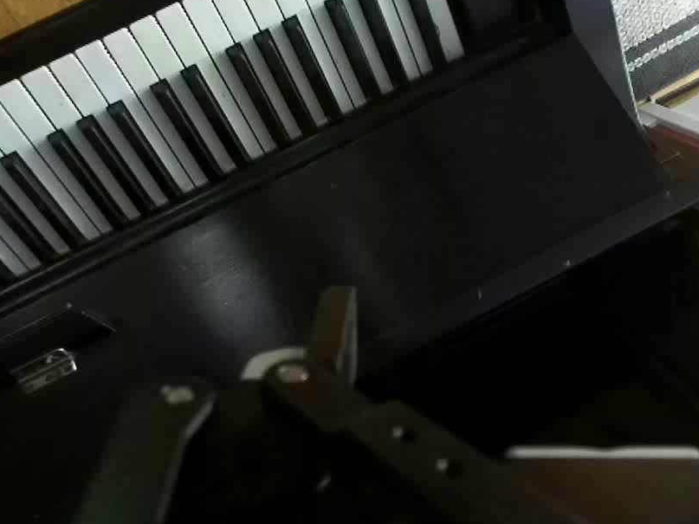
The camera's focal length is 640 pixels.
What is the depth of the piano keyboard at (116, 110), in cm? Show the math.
Physical size: about 15.0 cm
Opposite edges: (85, 45), (164, 209)
Apparent size = sqrt((164 - 85)^2 + (209 - 45)^2) = 182 px
Distance = focal length * physical size / apparent size = 640 * 15.0 / 182 = 52.7 cm
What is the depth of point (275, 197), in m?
0.548
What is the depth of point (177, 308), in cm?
51.8
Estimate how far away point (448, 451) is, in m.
0.089
